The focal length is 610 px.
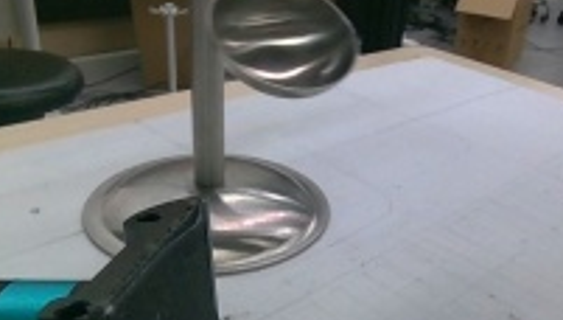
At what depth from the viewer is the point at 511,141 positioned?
0.519 m

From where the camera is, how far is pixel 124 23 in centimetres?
252.2

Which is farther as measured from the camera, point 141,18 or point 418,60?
point 141,18

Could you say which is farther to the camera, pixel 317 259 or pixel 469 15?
pixel 469 15

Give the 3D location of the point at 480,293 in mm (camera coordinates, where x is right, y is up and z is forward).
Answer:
(109, -73, 318)

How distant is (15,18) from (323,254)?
6.047 feet

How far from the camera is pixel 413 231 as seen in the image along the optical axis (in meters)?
0.375

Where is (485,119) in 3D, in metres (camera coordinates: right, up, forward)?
(0.196, 0.039, 0.565)

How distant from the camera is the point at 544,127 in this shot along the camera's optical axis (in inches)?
21.73

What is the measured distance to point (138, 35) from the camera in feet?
7.657

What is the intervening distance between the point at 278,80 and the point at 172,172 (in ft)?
0.545

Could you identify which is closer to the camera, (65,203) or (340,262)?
(340,262)

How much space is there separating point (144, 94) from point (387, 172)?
2.010 meters

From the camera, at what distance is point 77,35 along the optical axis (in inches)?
95.36

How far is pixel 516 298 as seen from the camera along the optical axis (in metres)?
0.313

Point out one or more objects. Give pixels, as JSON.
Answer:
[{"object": "ladle bowl", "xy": [284, 37]}]

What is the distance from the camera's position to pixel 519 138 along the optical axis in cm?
52.4

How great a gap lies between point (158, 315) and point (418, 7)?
3.823 metres
